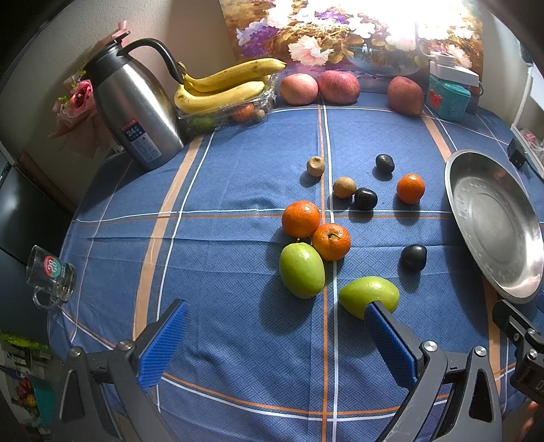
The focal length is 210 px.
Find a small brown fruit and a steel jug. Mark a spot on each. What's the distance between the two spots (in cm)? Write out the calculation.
Small brown fruit: at (344, 187), depth ~ 21.7 cm
Steel jug: at (136, 108), depth ~ 24.0 cm
Difference across the image ~ 34.7 cm
Depth difference = 24.0 - 21.7 = 2.3 cm
Distance = sqrt(difference across the image**2 + depth difference**2) = sqrt(34.7**2 + 2.3**2) = 34.8 cm
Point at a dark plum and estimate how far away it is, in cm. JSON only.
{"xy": [412, 257], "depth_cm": 17.2}
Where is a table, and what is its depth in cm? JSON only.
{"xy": [237, 340], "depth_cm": 18.7}
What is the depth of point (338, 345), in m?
0.17
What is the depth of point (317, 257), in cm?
18.1
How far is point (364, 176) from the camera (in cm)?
24.2
